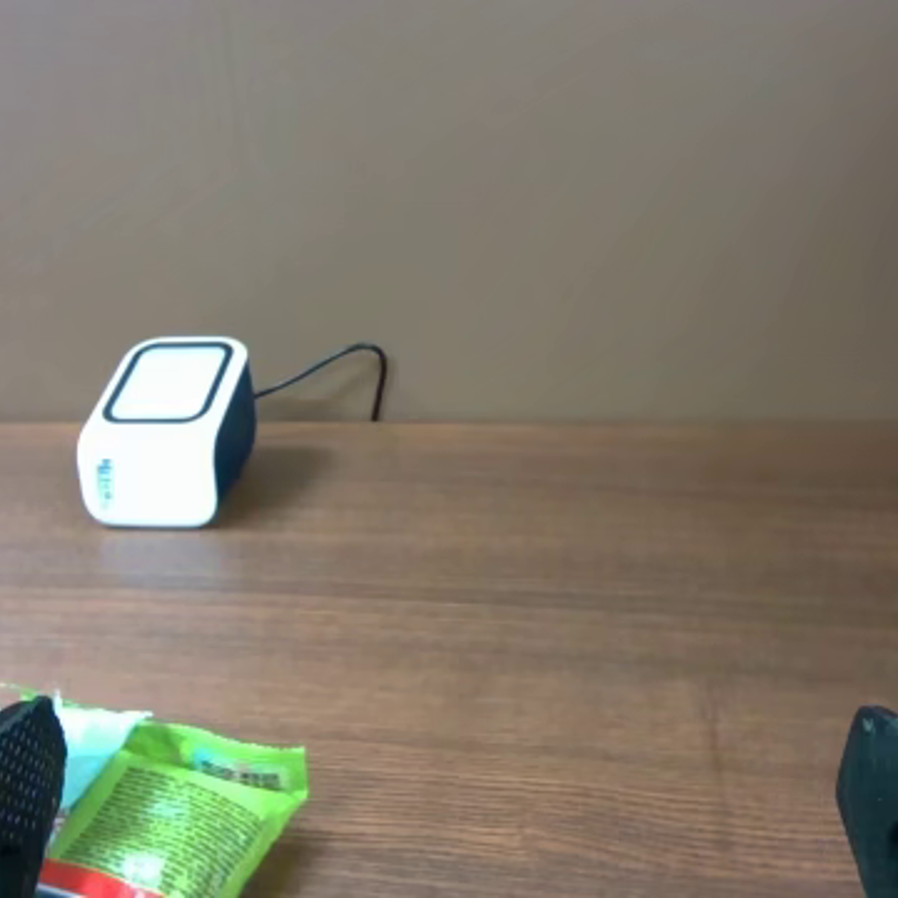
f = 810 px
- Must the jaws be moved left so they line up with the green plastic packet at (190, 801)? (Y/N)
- Y
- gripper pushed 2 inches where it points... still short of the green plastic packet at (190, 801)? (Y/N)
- Y
